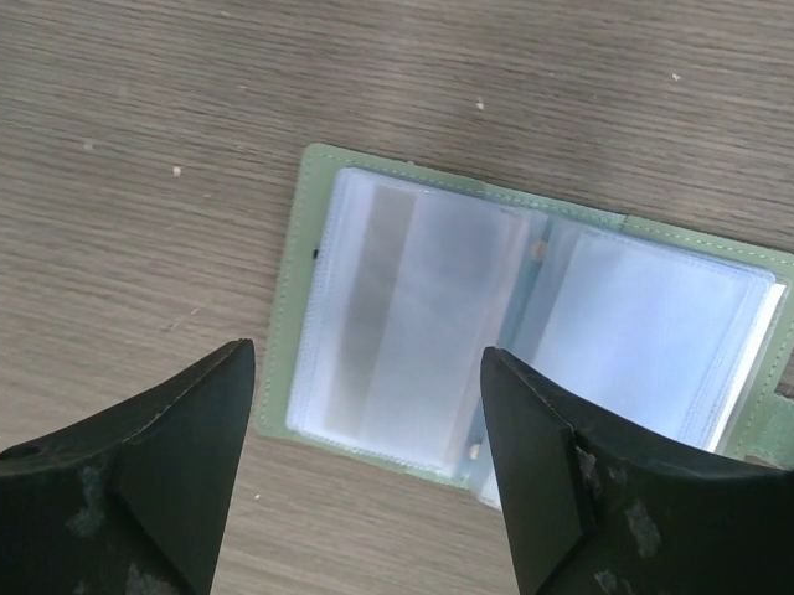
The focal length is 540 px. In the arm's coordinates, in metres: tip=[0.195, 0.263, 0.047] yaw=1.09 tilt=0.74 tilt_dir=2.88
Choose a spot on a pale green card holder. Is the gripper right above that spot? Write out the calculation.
Pale green card holder: at (780, 433)
Going straight down, the gripper lands at: (382, 333)
Error right in the image ≈ 0.128 m
Error up in the image ≈ -0.029 m
Image right, in the arm's axes = (cos(yaw), sin(yaw)) = (cos(1.09), sin(1.09)) = (0.462, 0.887)
Image up, in the arm's axes = (-sin(yaw), cos(yaw)) = (-0.887, 0.462)
Move = error right × image right + error up × image up = 0.128 × (0.462, 0.887) + (-0.029) × (-0.887, 0.462) = (0.085, 0.100) m
Target = tip + move = (0.195, 0.263) + (0.085, 0.100) = (0.280, 0.363) m
Distance to move = √(0.085² + 0.100²) = 0.131 m
Lined up (within 0.02 m)? 0.131 ≥ 0.02, so no
